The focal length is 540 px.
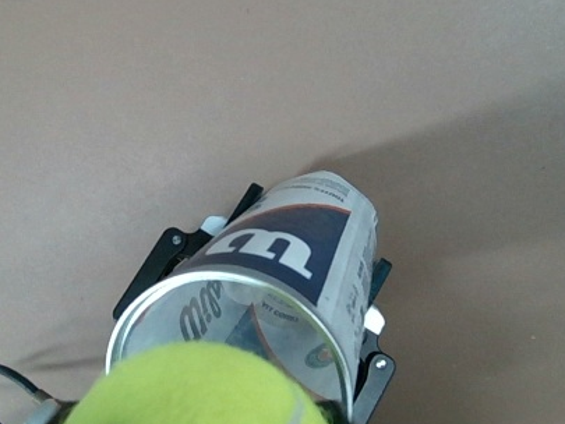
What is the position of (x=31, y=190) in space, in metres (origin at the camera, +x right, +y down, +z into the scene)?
(-0.193, -0.017, 0.401)

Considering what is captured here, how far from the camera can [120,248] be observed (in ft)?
1.295

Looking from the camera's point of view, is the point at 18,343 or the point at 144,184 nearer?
the point at 144,184

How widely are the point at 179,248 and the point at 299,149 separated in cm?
10.7

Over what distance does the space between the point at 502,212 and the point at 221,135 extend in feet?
0.592

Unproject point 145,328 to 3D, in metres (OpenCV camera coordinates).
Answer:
(-0.047, 0.040, 0.180)

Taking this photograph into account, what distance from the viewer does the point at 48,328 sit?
16.84 inches

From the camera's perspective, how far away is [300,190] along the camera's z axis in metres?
0.270

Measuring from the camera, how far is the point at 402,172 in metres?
0.338

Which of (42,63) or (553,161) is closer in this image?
(553,161)

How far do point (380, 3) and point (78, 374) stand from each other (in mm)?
358

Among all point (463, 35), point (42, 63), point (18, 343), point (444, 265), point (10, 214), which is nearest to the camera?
point (463, 35)

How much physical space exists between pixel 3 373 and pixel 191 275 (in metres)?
0.382

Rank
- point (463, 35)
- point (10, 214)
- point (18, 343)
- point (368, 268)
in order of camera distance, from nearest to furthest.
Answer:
point (368, 268) < point (463, 35) < point (10, 214) < point (18, 343)

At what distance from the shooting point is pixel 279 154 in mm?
352

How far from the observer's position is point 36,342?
1.425ft

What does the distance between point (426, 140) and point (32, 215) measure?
0.293 metres

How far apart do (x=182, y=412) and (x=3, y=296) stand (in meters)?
0.384

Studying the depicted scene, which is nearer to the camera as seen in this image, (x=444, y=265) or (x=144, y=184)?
(x=444, y=265)

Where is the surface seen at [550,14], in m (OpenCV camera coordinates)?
(0.143, -0.106, 0.302)

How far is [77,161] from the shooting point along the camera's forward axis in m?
0.385

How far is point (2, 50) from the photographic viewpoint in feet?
1.242

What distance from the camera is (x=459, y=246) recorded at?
34.1 centimetres
